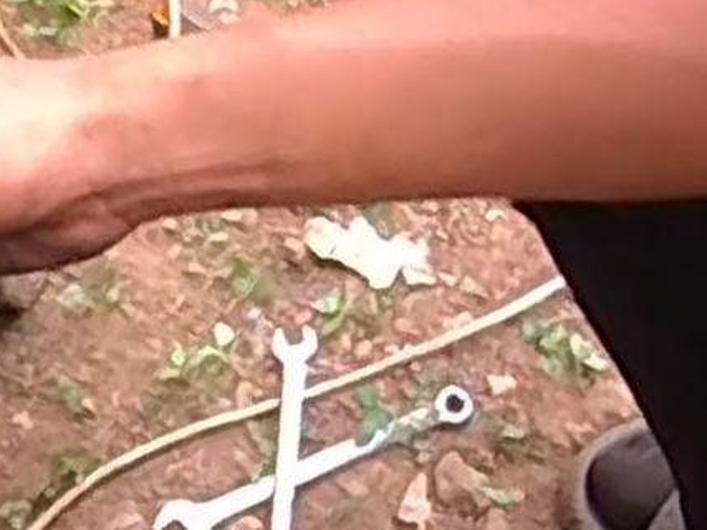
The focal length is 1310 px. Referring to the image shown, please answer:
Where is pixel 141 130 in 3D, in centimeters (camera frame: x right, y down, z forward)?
(-5.9, -3.8, 36.3)

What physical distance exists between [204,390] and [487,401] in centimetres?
15.8

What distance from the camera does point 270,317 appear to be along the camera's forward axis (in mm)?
744

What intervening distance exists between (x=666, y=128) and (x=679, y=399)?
23.5cm

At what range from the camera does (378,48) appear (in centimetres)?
35.4

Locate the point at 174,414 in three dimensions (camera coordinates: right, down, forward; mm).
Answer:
(-99, 83, 720)

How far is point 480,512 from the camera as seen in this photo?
714 mm

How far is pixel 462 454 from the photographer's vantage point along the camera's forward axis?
725mm

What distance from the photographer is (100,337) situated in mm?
724

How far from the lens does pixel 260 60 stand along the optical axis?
0.361 metres

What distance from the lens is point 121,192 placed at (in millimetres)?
378

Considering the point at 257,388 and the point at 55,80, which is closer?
the point at 55,80

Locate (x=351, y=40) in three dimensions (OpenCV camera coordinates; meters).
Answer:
(-0.001, -0.061, 0.358)

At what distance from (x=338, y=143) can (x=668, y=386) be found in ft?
0.822

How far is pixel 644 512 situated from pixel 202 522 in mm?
234

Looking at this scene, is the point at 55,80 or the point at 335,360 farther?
the point at 335,360

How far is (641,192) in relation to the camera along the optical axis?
14.70 inches

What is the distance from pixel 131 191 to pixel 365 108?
0.073m

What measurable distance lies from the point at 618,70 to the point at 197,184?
120 mm

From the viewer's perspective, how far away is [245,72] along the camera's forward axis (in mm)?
360
